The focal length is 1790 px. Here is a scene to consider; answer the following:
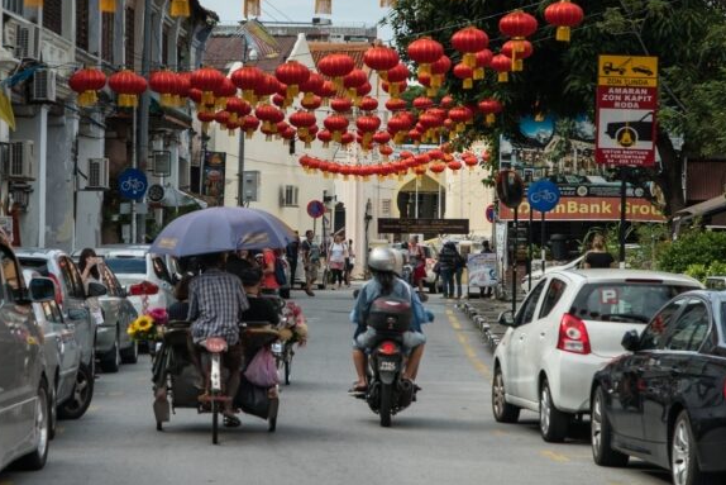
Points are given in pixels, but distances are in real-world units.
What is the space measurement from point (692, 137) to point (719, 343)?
21.5 m

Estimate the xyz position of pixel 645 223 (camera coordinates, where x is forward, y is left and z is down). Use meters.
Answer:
(41.86, -6.55, -0.45)

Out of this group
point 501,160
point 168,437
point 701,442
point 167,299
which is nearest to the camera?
point 701,442

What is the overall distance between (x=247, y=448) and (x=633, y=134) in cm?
1000

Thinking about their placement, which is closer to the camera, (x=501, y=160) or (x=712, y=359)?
(x=712, y=359)

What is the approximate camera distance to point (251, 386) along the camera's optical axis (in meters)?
16.5

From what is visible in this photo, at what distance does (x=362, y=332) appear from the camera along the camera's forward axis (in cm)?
1829

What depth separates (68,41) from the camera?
1494 inches

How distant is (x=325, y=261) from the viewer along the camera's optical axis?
227 ft

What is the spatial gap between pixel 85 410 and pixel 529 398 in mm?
4505

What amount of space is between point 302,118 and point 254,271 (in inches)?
848

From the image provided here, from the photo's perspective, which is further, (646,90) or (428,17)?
(428,17)

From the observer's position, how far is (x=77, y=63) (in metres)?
39.0

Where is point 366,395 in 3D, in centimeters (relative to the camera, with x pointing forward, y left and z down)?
(1795, -3, 153)

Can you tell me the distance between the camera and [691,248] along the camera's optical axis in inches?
1117

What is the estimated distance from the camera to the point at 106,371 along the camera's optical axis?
24.5 meters

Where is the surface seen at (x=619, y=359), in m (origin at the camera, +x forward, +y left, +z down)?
(14.73, -2.08, 0.94)

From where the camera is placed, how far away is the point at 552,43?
40850 mm

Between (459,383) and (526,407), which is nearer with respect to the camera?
(526,407)

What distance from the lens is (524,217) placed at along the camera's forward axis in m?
51.2

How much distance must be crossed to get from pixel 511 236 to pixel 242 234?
3522 centimetres

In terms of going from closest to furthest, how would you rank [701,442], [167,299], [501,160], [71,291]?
[701,442] < [71,291] < [167,299] < [501,160]

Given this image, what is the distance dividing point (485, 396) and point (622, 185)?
456 cm
